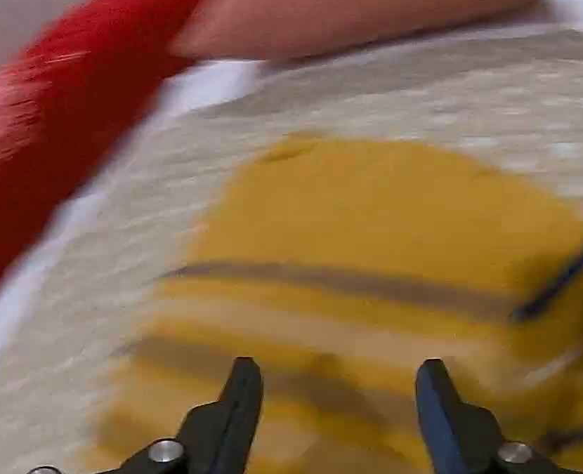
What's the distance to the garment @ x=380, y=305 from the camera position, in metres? about 0.145 metres
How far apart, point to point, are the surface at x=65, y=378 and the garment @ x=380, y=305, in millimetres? about 274 millimetres
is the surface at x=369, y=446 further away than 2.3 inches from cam yes
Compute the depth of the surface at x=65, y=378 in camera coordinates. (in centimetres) about 29.6 centimetres
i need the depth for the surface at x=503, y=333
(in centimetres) about 12.1 centimetres
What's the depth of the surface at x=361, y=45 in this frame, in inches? about 16.9 inches
